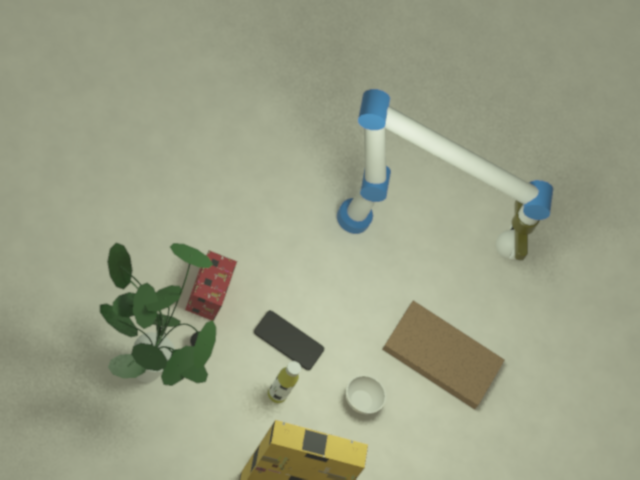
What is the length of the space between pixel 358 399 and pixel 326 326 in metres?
0.19

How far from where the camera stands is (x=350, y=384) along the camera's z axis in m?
5.35

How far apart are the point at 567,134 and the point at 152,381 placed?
1.29m

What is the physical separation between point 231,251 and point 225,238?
3.5cm

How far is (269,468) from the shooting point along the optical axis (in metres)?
5.03

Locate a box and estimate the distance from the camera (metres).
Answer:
(211, 286), 5.306 metres

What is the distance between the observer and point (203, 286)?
5300 mm

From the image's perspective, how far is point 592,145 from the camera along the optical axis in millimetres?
5890

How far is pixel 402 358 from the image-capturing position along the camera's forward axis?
17.811 ft

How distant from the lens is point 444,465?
534.9 centimetres

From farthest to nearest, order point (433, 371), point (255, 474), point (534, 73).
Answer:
point (534, 73) → point (433, 371) → point (255, 474)

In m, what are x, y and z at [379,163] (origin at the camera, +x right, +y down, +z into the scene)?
(0.132, -0.169, 5.339)

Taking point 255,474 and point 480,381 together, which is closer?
point 255,474

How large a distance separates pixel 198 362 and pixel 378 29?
1285mm

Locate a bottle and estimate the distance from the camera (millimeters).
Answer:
(284,382), 5221 millimeters

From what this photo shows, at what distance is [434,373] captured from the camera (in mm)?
5425

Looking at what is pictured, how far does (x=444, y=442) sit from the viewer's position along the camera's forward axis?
5377 millimetres

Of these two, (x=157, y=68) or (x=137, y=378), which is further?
(x=157, y=68)

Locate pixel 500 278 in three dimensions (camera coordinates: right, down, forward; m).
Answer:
(0.421, 0.090, 5.628)
